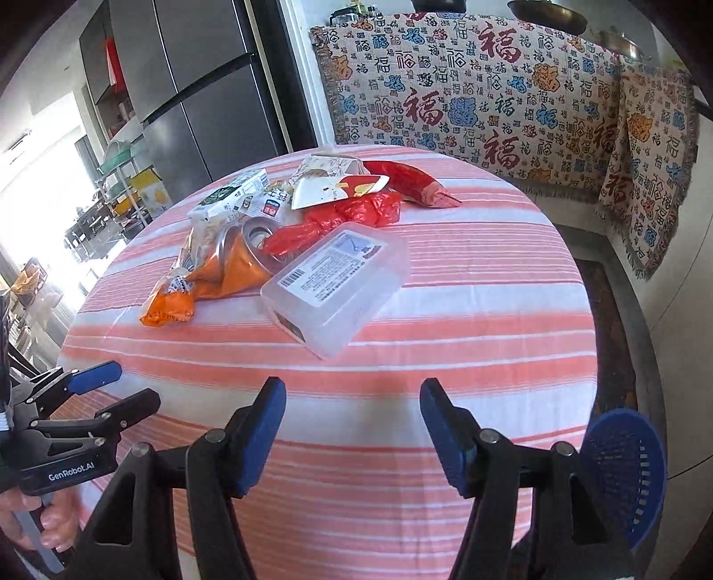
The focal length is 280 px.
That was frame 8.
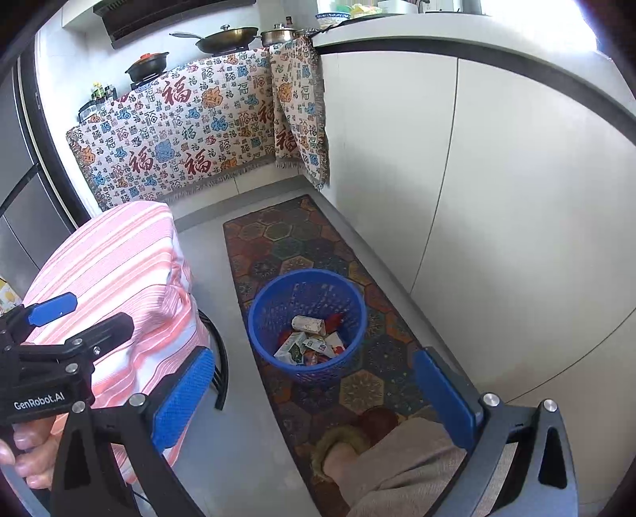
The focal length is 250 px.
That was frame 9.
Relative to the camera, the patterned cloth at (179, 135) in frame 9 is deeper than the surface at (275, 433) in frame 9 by 20.7 cm.
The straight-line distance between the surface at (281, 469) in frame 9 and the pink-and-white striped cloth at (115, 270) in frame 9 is 63.3 cm.
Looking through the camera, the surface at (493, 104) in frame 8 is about 54.7 cm away.
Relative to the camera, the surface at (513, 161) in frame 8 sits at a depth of 66.1 cm.
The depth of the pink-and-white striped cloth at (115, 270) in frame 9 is 35.7 cm.
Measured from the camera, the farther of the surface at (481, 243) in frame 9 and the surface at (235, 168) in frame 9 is the surface at (235, 168) in frame 9.
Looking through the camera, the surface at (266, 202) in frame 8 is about 24.5 cm away.
